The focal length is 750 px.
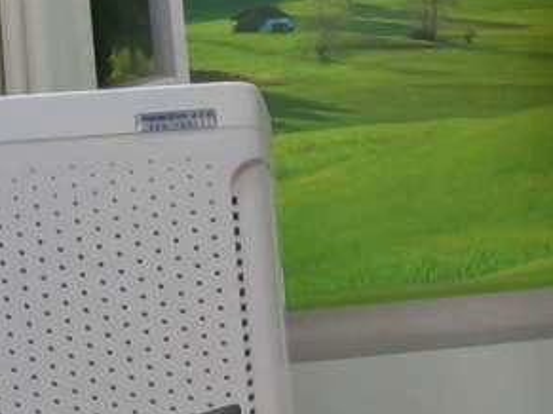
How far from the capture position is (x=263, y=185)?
695mm

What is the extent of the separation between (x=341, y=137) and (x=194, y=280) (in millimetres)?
575

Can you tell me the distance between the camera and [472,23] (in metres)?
1.192

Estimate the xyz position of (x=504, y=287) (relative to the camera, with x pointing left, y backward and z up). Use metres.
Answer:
(-0.374, -1.190, -0.133)

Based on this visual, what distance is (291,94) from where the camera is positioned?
47.71 inches

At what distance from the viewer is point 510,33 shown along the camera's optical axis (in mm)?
1188

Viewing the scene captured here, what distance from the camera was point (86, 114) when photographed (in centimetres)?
69.3

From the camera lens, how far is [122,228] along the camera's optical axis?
0.692 m

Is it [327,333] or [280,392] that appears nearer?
[280,392]

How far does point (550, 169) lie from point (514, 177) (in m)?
0.062

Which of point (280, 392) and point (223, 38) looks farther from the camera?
point (223, 38)

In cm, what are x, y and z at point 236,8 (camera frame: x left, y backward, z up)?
(6.0, -121.7, 31.2)

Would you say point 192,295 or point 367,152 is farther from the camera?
point 367,152

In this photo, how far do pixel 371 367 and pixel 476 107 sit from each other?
45.7 cm

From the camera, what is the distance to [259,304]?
69.8 centimetres

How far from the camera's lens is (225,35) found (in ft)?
3.997

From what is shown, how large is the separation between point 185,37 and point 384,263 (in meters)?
0.478

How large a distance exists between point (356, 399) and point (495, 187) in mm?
416

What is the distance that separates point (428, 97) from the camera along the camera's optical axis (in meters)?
1.197

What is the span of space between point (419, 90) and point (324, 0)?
0.206 meters

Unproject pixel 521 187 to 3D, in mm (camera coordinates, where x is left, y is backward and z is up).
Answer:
(-400, -1188, 33)
